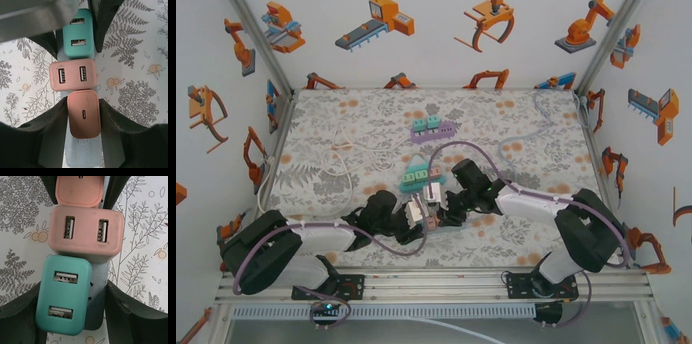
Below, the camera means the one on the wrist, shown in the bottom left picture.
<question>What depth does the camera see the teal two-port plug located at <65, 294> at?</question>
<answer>8.2 centimeters.</answer>
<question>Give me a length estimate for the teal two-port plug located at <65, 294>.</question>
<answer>3.9 centimeters.</answer>
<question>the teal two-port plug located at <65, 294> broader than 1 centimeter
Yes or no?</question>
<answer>Yes.</answer>
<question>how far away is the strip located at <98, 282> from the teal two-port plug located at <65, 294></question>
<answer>4.5 centimeters.</answer>
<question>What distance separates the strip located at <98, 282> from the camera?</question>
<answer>12.1 centimeters.</answer>
